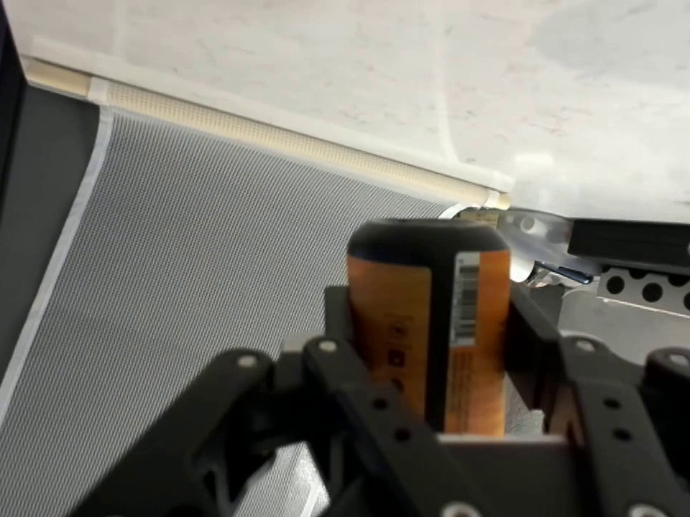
(1) Please report how much more distance separates the camera from point (589,34) than from point (222,388).
Solution: 49 mm.
(2) Of point (80,496) and point (612,176), which is a longer way from the camera?
Solution: Point (80,496).
(3) Depth comparison between point (571,398) and point (343,72): which is farther?
Solution: Point (343,72).
(4) Please tell me the depth of point (584,412) as seen from the camera.
Solution: 95 mm.
